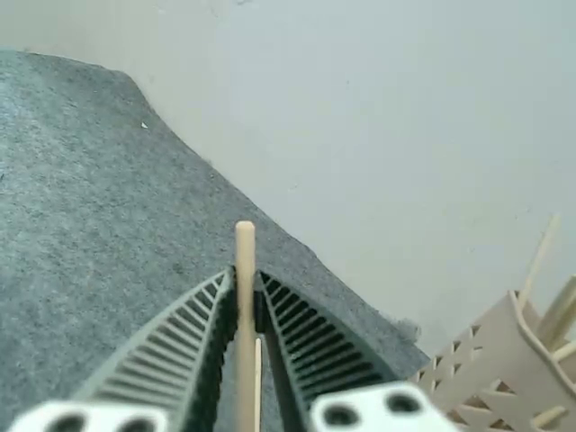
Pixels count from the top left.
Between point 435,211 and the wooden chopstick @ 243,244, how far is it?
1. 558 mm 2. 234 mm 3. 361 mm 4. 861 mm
3
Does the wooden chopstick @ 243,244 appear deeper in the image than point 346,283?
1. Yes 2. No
2
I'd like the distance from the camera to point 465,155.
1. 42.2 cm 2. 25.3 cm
1
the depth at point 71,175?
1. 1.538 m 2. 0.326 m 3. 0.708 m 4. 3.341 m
2
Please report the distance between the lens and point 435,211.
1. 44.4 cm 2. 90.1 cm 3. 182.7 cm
1
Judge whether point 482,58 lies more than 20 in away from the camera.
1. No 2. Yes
1
